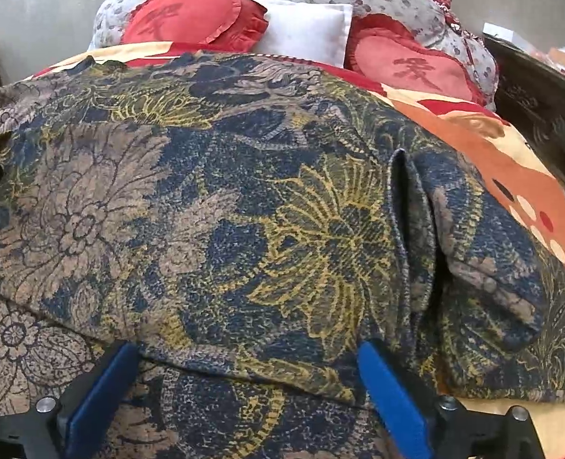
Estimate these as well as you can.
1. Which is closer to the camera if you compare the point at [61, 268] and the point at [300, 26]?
The point at [61, 268].
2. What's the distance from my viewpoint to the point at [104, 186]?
About 0.143m.
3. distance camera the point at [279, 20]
About 0.569m.
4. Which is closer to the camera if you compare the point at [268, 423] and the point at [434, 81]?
The point at [268, 423].
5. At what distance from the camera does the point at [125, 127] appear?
About 0.168m.
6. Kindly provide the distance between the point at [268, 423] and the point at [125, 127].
About 0.191m.
